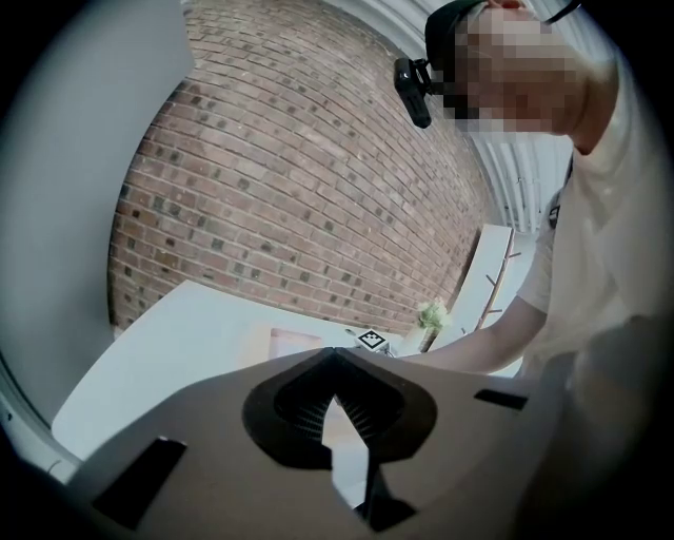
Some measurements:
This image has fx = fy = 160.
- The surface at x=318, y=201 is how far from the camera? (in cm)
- around 60.5 centimetres
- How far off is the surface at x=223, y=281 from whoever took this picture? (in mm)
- around 538 millimetres
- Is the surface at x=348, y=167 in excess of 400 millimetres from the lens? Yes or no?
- yes
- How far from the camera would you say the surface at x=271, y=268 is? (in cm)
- around 60.2 centimetres
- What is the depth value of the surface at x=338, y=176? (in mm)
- around 605 millimetres
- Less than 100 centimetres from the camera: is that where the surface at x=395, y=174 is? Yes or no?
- yes
